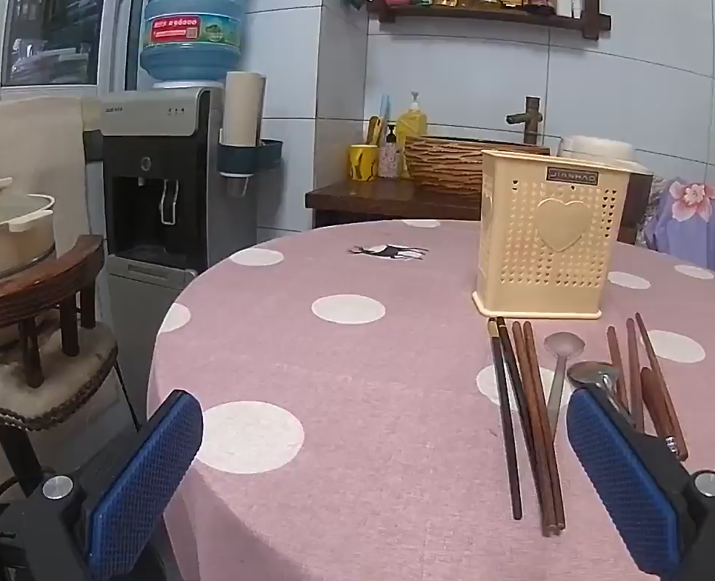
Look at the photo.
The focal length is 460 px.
Operator: nearer the camera? the round pink table near (x=369, y=416) or the surface at (x=107, y=115)
Robot: round pink table near (x=369, y=416)
Operator: The cream perforated utensil holder near (x=553, y=238) is how far from the camera? In centimetres, please. Number only.
Robot: 39.2
Operator: Which one's further back, the surface at (x=564, y=7) or the surface at (x=231, y=502)?
Robot: surface at (x=564, y=7)
Operator: I'm checking: the surface at (x=468, y=427) further than 20 cm from the camera?
Robot: Yes.
